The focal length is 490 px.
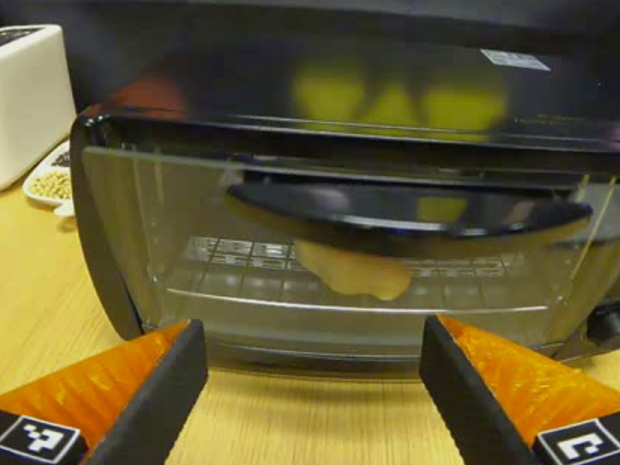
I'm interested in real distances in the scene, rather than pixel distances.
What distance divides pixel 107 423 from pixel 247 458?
17.0 cm

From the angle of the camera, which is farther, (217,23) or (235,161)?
(217,23)

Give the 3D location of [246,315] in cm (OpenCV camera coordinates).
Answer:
(-3.3, 5.0, 24.9)

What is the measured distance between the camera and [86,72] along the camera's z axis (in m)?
0.599

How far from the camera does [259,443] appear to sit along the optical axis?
0.249 meters

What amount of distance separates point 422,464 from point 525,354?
0.156 m

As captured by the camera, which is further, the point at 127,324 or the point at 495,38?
the point at 495,38

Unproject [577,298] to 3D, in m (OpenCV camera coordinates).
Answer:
(0.142, 0.048, 0.231)

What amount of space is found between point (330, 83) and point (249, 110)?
0.059 metres

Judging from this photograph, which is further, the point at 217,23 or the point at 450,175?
the point at 217,23

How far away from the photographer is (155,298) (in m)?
0.244

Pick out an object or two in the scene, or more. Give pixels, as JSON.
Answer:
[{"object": "clear glass door", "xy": [348, 258]}]

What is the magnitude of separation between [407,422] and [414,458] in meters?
0.028

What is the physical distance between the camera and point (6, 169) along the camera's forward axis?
0.409 metres

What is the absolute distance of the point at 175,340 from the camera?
0.142 m

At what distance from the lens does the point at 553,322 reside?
247 millimetres

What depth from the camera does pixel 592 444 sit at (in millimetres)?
74

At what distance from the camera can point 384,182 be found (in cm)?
18.2
